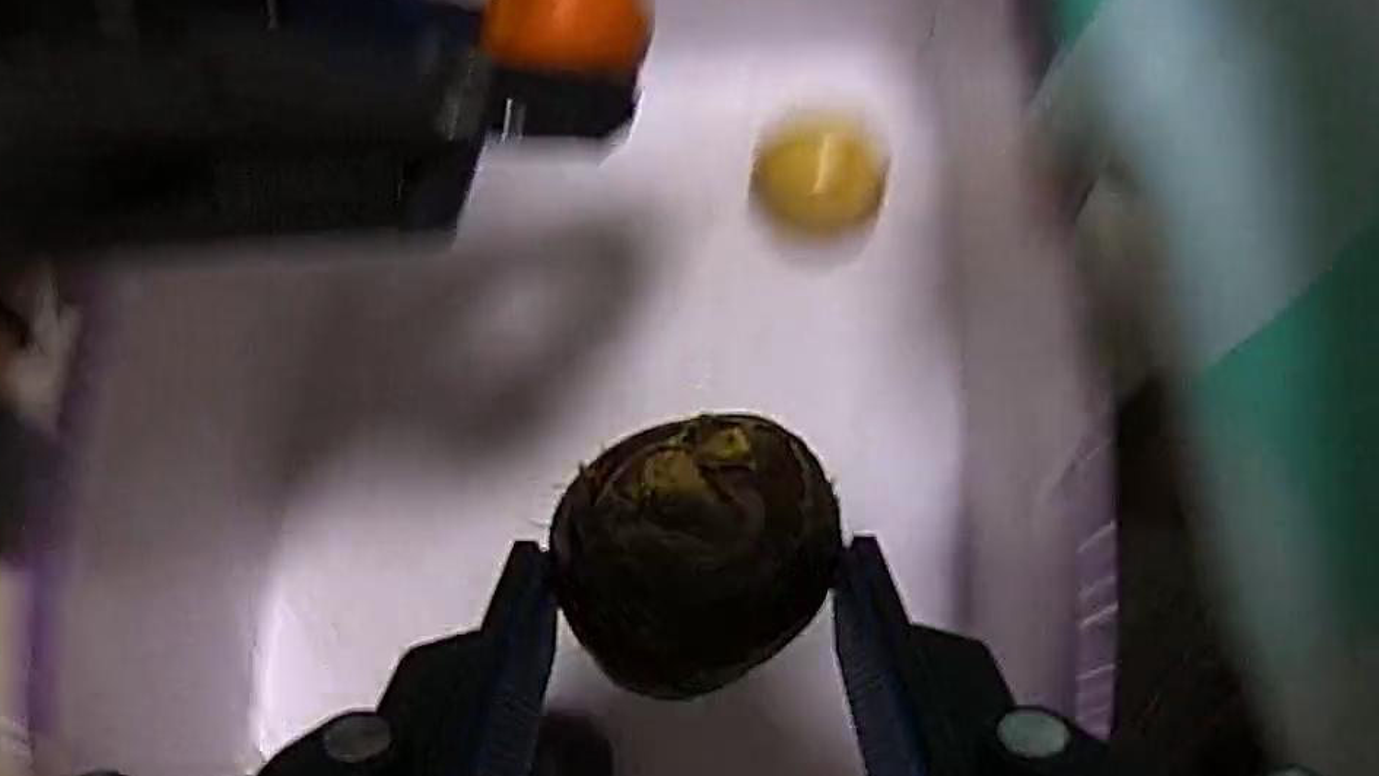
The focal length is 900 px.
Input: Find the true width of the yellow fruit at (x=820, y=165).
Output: Approximately 49 millimetres.
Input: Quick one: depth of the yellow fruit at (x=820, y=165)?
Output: Roughly 300 millimetres.
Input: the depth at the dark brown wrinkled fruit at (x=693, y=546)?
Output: Close to 109 millimetres.
